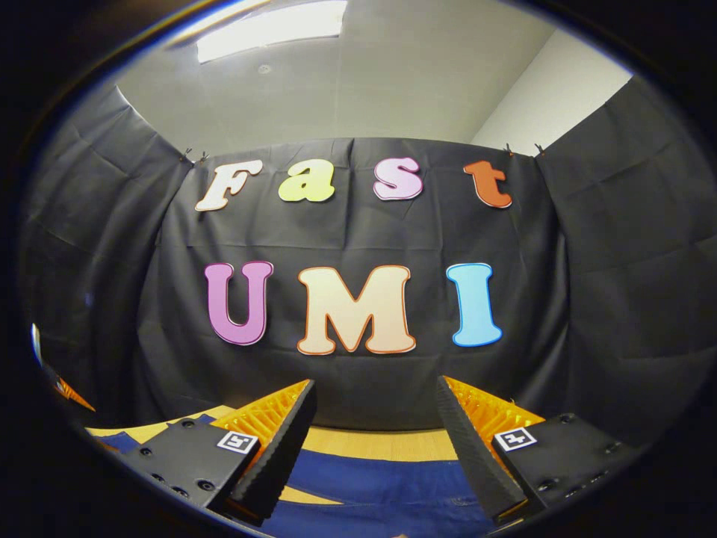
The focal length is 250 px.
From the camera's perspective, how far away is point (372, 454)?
1.514 feet

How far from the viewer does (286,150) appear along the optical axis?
0.942m

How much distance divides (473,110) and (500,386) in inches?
91.64

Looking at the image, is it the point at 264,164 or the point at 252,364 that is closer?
the point at 252,364

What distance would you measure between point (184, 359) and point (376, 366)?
0.691 metres

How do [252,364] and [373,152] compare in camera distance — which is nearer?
[252,364]

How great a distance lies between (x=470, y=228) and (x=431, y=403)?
682 mm

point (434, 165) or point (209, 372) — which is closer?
point (209, 372)

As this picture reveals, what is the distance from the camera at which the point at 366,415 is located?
61.1 cm

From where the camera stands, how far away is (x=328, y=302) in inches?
27.82

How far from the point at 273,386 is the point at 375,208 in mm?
767

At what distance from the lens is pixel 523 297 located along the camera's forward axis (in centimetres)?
67.2

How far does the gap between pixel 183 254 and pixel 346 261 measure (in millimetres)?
663

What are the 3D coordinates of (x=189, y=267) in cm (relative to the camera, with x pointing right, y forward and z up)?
(-65.4, 75.1, 1.0)

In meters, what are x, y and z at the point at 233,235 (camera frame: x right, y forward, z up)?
(-0.467, 0.795, 0.141)

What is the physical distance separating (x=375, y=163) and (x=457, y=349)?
83.4cm

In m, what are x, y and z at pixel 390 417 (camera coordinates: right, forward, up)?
(0.088, 0.602, -0.520)

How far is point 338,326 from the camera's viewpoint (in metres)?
0.681

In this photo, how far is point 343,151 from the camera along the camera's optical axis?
905 millimetres

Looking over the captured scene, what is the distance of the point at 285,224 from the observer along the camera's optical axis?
0.798 meters

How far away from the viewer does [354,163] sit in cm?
88.6
